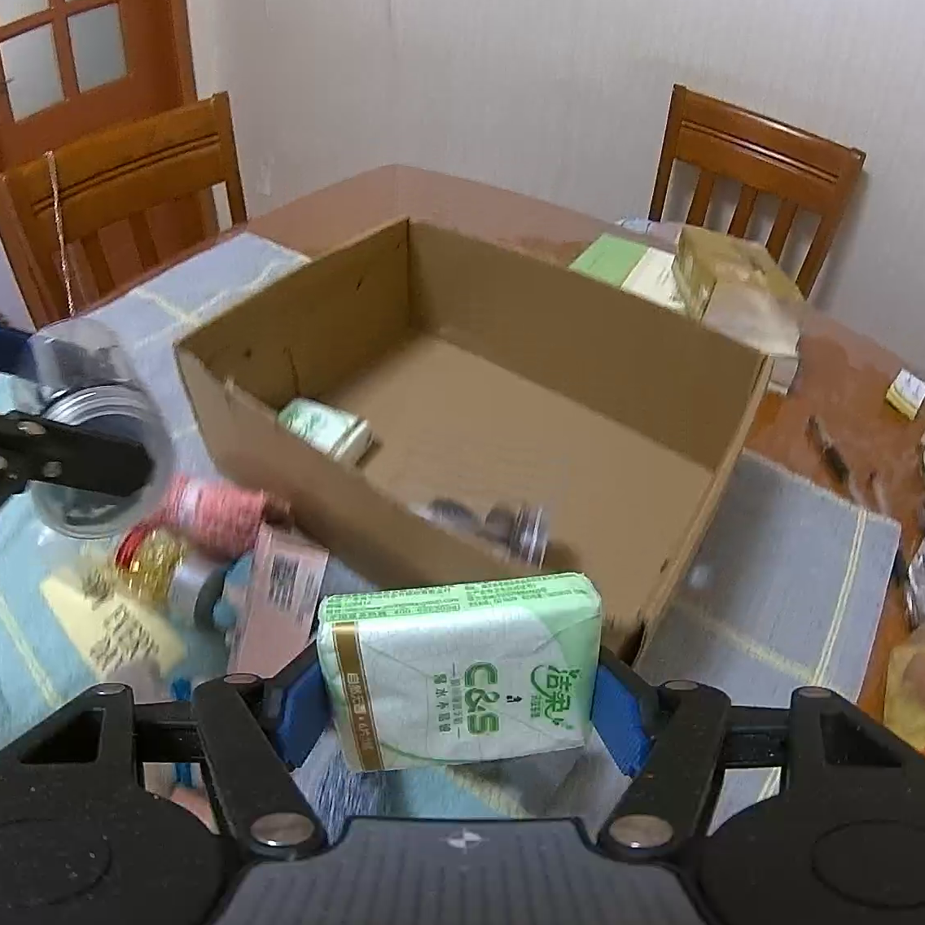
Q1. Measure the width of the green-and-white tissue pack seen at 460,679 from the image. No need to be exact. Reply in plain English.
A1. Side to side, the width of the green-and-white tissue pack seen at 460,679 is about 0.05 metres.

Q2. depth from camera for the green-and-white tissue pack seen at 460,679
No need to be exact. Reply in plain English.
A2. From where the picture was taken, the green-and-white tissue pack seen at 460,679 is about 0.12 metres away.

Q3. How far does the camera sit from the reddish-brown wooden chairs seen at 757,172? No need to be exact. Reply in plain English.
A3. The reddish-brown wooden chairs seen at 757,172 appears at a camera distance of 0.89 metres.

